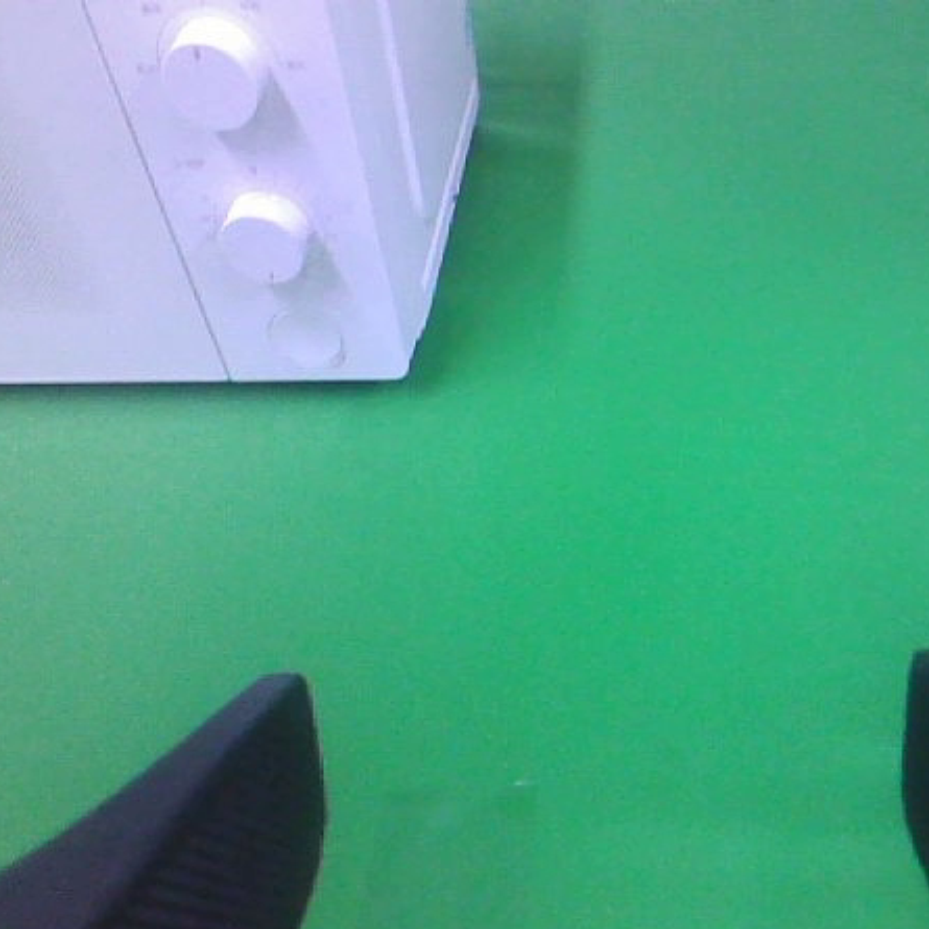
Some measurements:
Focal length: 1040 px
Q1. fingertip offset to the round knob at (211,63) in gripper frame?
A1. Estimate: 14 cm left, 7 cm up and 32 cm forward.

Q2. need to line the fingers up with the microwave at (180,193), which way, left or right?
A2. Left, as far as I can tell.

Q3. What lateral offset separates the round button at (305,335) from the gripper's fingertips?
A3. Maybe 13 cm left.

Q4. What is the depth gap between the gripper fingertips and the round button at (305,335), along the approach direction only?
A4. Roughly 40 cm ahead of the tips.

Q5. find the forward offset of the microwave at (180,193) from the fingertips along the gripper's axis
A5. Around 36 cm forward.

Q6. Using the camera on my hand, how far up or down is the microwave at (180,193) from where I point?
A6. Go 2 cm up.

